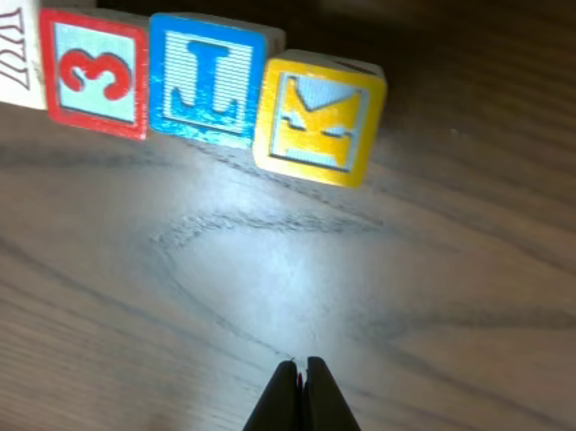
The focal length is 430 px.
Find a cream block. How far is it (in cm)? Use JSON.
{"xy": [0, 53], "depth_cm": 11.3}
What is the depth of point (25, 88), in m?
0.116
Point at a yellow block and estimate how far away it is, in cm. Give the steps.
Location: (318, 119)
Opposite edges: (259, 107), (377, 129)
Apparent span = √((377 − 259)² + (129 − 107)²) = 120 px
Physical span ≈ 3.0 cm
Distance = focal length × physical span ÷ apparent span = 430 × 3.0 ÷ 120 = 10.8 cm
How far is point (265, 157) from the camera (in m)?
0.115
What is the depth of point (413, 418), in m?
0.191
